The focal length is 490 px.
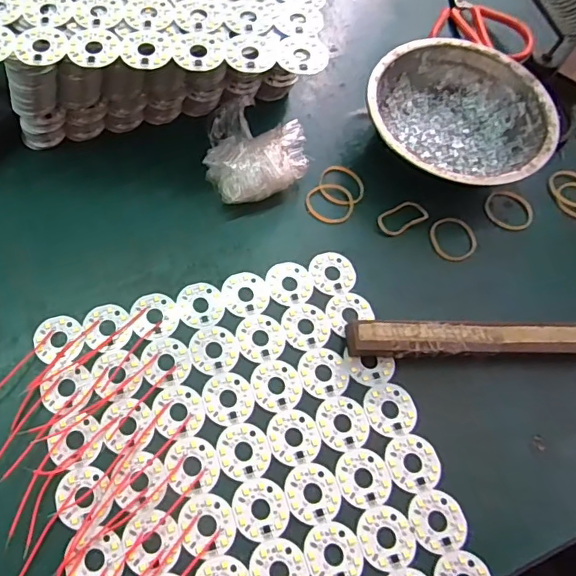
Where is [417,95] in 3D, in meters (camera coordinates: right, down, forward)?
(0.096, -0.153, 0.411)

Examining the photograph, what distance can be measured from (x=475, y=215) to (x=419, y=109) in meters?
0.096

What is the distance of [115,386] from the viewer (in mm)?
284

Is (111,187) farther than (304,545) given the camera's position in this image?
Yes

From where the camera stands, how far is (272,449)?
0.293 m

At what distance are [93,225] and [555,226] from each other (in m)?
0.329

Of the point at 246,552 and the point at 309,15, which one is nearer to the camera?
the point at 246,552

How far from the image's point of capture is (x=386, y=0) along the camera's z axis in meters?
0.459

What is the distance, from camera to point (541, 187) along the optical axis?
40.5 cm

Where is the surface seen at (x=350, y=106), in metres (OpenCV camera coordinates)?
(0.045, -0.146, 0.405)

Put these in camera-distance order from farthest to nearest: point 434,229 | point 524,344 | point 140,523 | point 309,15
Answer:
1. point 434,229
2. point 524,344
3. point 309,15
4. point 140,523

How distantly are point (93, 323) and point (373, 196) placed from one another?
0.217 m

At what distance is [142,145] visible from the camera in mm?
354

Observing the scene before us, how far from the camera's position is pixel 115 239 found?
31.9 centimetres

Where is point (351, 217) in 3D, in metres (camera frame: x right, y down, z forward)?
(0.040, -0.051, 0.364)

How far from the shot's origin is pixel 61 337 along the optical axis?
0.942ft

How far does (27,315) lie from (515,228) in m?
0.341

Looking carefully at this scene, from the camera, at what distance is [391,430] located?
31.3 centimetres

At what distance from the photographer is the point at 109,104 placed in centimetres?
32.6

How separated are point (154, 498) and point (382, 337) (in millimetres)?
162

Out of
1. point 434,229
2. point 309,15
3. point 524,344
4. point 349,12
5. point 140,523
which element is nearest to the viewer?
point 140,523

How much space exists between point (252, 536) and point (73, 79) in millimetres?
291
